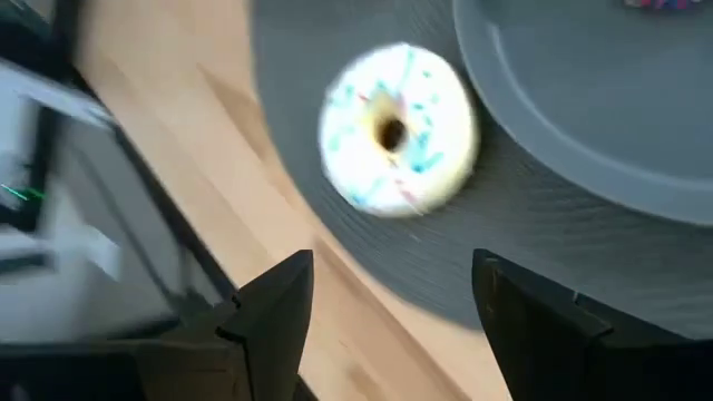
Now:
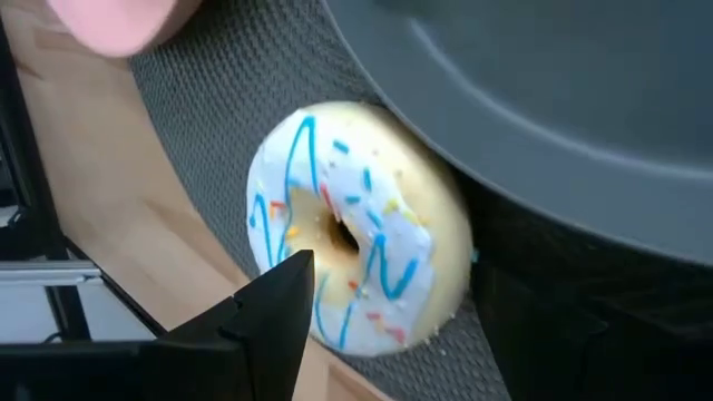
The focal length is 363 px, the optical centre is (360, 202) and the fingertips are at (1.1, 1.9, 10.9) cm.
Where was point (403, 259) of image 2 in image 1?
[432, 151]
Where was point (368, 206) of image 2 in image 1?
[428, 113]
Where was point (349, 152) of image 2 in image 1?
[430, 79]
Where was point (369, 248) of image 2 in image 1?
[415, 139]
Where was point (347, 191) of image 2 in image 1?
[417, 101]
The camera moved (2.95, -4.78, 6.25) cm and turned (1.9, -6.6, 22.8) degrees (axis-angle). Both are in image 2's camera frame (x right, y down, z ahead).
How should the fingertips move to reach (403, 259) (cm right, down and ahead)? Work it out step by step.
Match in image 1: (432, 151)
Lens distortion: small
Corrected for the turn = (432, 151) rotated by (-1.9, 6.6, -22.8) degrees = (451, 129)
Parallax in y = 129 - 259 = -130 px
Pixels from centre = 129 - 202 = -73 px
Depth = (focal length × move down - pixels from centre × move ahead) / parallax = (363 × (-4.78) - (-73) × 6.25) / (-130) = (-1735.14 - (-456.25)) / (-130) = -1278.89 / (-130) = 9.8 cm
Right of the camera = (x - centre x) × depth / focal length = (403 - 360) × 9.8 / 363 = 1.2 cm
Down from the camera = (y - centre y) × depth / focal length = (259 - 202) × 9.8 / 363 = 1.5 cm
From the fingertips = (right, down, depth) - fingertips = (1.2, 1.5, 9.8) - (1.1, 1.9, 10.9) = (0.1, -0.4, -1.1) cm
Between the fingers? yes
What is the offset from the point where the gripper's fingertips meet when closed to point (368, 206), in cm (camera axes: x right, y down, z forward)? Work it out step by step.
Match in image 1: (428, 113)
Lens distortion: small
Corrected for the turn = (428, 113) rotated by (-1.9, 6.6, -22.8) degrees = (432, 96)
Parallax in y = 96 - 206 = -110 px
Pixels from centre = 96 - 202 = -106 px
Depth = (focal length × move down - pixels from centre × move ahead) / parallax = (363 × (-4.78) - (-106) × 6.25) / (-110) = (-1735.14 - (-662.5)) / (-110) = -1072.64 / (-110) = 9.8 cm
Right of the camera = (x - centre x) × depth / focal length = (368 - 360) × 9.8 / 363 = 0.2 cm
Down from the camera = (y - centre y) × depth / focal length = (206 - 202) × 9.8 / 363 = 0.1 cm
From the fingertips = (right, down, depth) - fingertips = (0.2, 0.1, 9.8) - (1.1, 1.9, 10.9) = (-0.9, -1.8, -1.1) cm
Between the fingers? no
